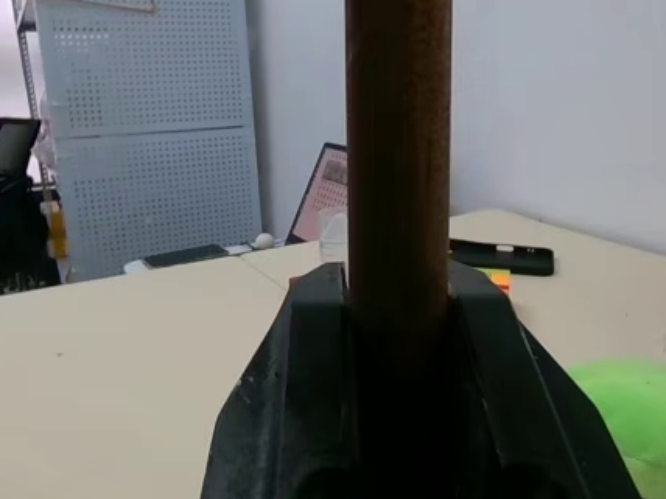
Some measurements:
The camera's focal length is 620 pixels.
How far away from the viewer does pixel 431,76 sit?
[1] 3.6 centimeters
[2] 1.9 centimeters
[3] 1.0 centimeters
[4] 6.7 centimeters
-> [4] 6.7 centimeters
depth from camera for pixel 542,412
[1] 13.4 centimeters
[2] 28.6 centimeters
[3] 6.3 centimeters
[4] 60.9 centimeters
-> [3] 6.3 centimeters
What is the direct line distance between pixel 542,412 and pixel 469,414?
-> 0.7 centimeters
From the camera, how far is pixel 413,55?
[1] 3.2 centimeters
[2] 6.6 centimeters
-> [2] 6.6 centimeters
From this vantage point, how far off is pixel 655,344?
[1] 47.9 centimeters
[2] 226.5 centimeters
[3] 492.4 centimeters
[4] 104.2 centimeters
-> [1] 47.9 centimeters
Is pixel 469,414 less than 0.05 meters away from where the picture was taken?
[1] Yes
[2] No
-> [2] No
